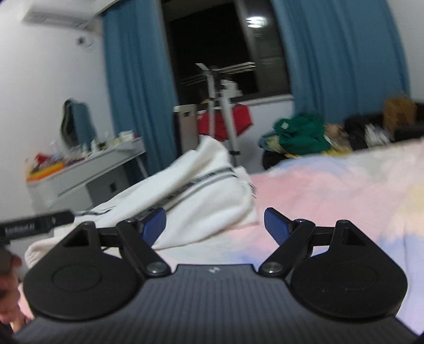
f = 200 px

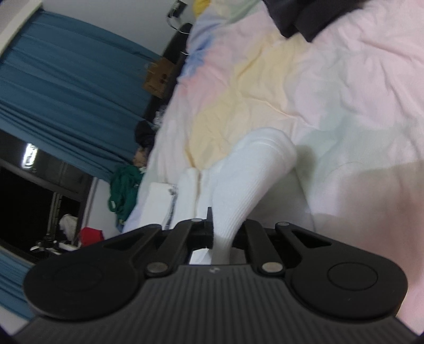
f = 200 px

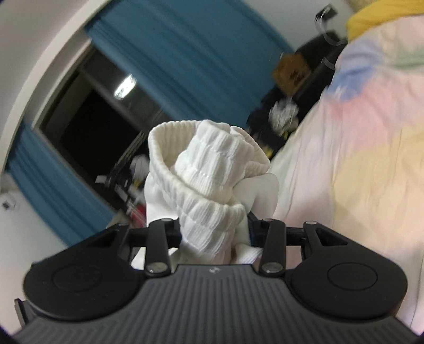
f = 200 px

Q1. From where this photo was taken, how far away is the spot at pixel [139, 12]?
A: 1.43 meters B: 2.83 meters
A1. A

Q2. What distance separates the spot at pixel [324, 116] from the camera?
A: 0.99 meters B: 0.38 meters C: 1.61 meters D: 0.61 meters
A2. D

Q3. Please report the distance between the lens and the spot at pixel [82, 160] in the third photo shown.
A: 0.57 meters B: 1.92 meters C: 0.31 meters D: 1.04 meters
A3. B

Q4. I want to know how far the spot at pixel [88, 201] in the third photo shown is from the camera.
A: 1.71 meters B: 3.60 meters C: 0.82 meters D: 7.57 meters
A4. A

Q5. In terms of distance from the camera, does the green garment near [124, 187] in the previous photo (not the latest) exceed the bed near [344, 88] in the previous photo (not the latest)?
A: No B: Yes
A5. B

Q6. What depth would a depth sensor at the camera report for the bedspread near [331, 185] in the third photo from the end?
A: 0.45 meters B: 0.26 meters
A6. A

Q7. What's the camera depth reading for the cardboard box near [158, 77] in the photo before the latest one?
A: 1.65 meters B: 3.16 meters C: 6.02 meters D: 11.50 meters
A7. A

